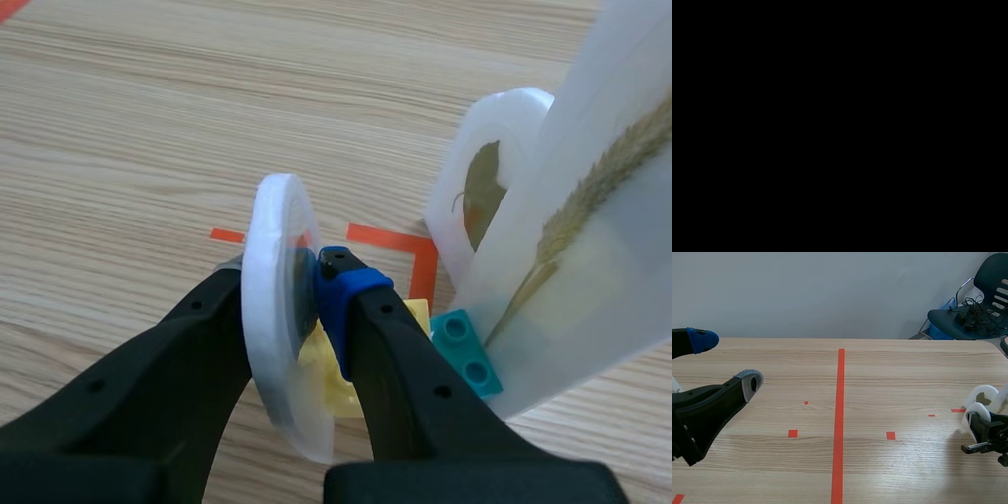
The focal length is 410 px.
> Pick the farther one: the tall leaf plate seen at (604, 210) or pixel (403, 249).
pixel (403, 249)
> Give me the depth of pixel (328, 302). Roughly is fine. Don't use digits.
eleven centimetres
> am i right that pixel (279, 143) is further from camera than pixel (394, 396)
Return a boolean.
true
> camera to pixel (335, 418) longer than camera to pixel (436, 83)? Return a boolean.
false
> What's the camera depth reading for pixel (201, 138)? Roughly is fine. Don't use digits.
twenty-two centimetres
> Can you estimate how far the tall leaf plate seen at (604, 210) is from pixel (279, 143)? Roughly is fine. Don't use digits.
seventeen centimetres
